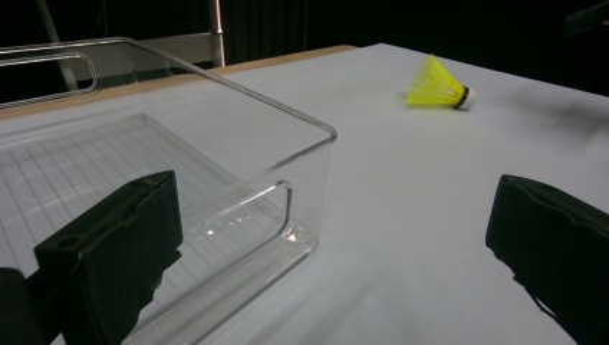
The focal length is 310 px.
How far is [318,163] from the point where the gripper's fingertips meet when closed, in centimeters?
3.4

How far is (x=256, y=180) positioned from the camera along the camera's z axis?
4.74 inches

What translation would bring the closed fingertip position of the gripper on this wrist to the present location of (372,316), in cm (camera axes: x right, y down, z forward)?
(2.5, 6.6, 4.4)

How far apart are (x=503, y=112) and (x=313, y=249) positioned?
345 mm

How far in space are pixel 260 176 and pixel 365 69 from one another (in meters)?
0.428

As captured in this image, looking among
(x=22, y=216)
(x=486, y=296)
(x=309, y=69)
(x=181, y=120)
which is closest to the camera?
(x=486, y=296)

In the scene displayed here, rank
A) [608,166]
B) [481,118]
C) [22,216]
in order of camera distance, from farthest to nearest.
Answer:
[481,118]
[608,166]
[22,216]

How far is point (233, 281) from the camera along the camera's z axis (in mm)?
163

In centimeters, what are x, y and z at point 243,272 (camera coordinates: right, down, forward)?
(-3.3, 5.3, 16.5)

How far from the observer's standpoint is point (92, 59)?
28.0cm

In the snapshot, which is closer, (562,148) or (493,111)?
(562,148)

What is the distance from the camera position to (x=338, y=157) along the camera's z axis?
10.99 inches

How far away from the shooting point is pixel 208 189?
230 mm

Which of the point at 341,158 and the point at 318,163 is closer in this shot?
the point at 318,163

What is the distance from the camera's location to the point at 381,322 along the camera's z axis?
0.512 feet

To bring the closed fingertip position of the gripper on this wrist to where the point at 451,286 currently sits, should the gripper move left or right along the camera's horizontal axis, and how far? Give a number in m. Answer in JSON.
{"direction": "right", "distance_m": 0.074}

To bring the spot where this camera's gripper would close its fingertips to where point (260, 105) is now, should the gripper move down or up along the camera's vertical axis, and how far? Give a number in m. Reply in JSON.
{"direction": "up", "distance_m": 0.047}

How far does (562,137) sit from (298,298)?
36.2cm

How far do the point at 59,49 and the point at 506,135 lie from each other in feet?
1.464

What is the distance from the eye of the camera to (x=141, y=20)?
1.538 metres

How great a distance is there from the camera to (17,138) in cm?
27.1

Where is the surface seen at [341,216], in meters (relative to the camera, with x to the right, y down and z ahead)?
(0.025, 0.030, 0.217)

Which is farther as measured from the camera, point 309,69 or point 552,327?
point 309,69

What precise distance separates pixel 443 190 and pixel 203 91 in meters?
0.201

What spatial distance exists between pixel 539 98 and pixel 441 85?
18.0cm

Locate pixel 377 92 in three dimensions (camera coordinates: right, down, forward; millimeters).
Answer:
(97, -108, 419)

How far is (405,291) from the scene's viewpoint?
6.77 inches
